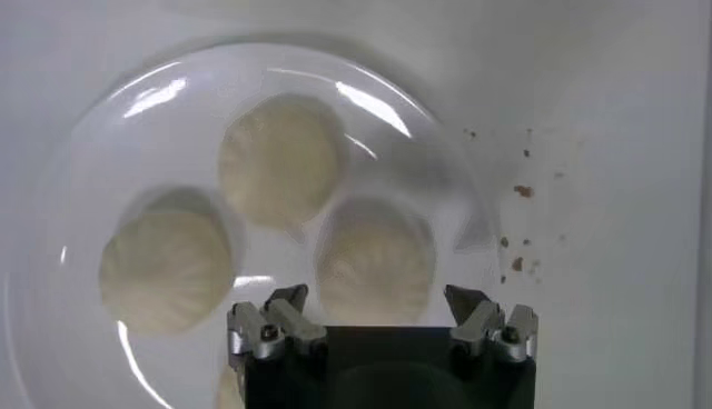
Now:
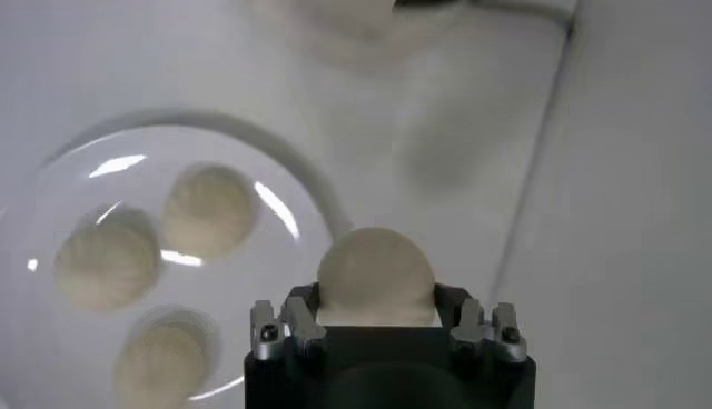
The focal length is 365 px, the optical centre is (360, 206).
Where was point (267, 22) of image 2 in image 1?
out of view
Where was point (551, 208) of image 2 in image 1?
out of view
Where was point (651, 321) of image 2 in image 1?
out of view
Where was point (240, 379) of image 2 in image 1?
hidden
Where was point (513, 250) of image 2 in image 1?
out of view
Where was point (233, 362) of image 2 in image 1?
hidden
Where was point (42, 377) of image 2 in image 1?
out of view
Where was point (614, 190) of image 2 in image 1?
out of view
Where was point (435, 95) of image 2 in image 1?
out of view
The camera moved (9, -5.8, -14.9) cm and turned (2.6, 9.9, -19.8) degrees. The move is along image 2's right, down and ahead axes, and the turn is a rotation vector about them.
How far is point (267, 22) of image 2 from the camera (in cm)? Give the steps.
Match in image 1: out of view, so can't triangulate
Depth ~ 41.1 cm
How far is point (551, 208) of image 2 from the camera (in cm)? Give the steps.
Match in image 1: out of view, so can't triangulate
Depth ~ 49.9 cm
